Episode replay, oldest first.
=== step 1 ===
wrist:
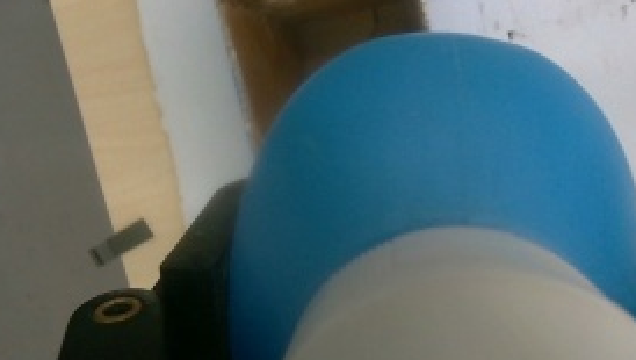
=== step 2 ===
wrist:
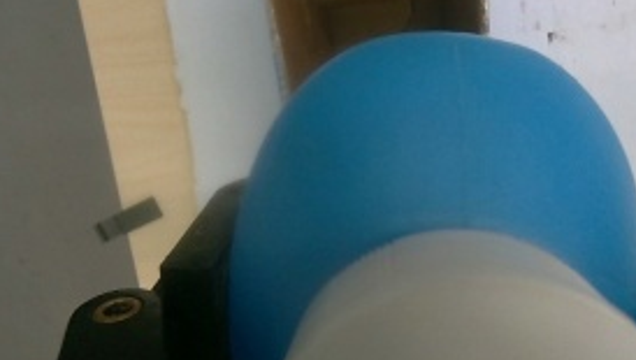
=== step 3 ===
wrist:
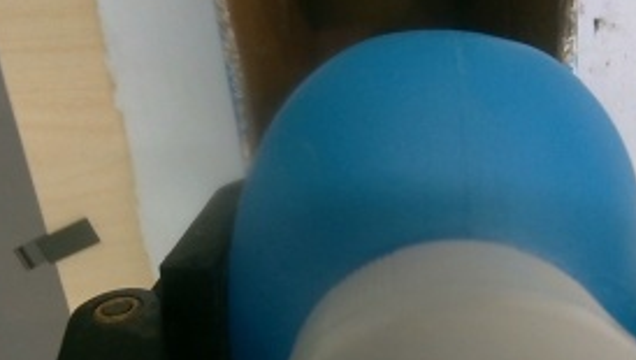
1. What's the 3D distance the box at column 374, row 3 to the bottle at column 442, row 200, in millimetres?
257
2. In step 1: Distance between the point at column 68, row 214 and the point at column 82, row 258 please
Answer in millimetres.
108
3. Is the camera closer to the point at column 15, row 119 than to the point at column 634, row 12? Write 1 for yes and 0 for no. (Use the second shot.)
0
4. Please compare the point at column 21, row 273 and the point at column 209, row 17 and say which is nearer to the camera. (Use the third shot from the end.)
point at column 209, row 17
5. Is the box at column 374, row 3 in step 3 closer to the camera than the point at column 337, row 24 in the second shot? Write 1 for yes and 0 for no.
1
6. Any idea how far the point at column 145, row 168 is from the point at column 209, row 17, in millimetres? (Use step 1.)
152
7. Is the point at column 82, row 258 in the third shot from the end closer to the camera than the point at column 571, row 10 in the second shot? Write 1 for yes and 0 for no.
0
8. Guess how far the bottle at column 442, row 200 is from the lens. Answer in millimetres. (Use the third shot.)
66
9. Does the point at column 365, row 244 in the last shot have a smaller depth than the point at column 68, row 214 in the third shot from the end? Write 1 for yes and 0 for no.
1
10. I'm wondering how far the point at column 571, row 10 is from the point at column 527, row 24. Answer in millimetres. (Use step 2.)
35
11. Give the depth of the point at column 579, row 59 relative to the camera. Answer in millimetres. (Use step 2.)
379
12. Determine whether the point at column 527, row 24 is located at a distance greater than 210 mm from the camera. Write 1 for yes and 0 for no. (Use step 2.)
1
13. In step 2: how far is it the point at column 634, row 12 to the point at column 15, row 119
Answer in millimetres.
1226
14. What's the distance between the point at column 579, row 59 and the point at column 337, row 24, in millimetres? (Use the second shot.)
192
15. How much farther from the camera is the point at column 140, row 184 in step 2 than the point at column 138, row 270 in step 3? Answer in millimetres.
91
